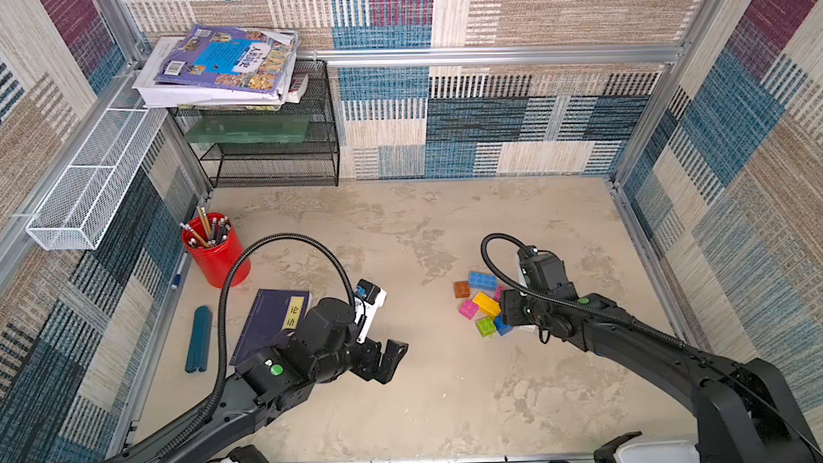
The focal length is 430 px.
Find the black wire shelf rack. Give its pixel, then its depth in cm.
(296, 141), 96.2 cm
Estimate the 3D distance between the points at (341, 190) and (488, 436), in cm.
71.6
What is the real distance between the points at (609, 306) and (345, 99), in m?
0.752
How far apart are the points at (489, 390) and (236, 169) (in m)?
0.866
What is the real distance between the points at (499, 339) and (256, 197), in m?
0.743
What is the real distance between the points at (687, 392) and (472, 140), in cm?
82.0
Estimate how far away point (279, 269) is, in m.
1.057
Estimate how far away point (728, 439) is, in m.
0.426
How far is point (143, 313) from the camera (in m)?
0.974
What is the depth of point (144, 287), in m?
0.982
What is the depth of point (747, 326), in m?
0.835
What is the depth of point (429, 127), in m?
1.146
